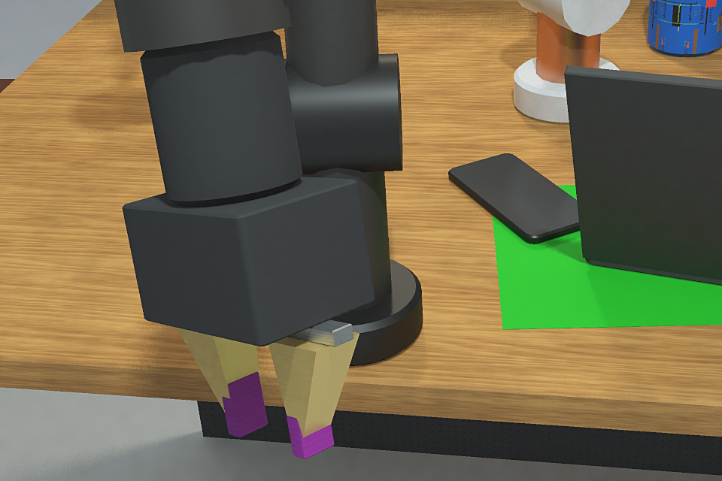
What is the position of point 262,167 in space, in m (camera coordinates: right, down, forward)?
(-0.034, -0.026, 0.397)

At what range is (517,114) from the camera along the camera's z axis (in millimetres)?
1153

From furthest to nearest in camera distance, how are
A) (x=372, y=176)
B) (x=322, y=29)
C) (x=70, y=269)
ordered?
(x=70, y=269), (x=372, y=176), (x=322, y=29)

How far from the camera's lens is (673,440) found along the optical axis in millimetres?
1894

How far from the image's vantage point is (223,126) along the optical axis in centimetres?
39.0

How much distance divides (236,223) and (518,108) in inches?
31.95

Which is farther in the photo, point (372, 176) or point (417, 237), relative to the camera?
point (417, 237)

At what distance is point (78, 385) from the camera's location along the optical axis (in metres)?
0.848

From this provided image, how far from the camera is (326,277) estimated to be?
40.2cm

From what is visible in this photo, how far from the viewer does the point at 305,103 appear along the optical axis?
726 mm

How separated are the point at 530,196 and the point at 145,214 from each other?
24.16 inches

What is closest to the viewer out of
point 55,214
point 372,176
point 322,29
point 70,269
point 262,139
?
point 262,139

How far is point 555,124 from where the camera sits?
1.128 meters

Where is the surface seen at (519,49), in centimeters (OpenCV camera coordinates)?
(18.1, -21.7, 130.1)

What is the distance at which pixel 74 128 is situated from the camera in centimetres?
119.4

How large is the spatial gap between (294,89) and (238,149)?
1.123 feet

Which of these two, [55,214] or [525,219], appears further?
[55,214]

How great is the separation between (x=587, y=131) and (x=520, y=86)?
0.365 meters

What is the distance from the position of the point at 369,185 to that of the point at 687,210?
231 millimetres

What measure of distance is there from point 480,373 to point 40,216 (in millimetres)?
458

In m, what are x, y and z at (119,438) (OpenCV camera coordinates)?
(-0.445, 0.364, 2.096)

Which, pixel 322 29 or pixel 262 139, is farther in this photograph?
pixel 322 29

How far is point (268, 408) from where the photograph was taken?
6.630 ft
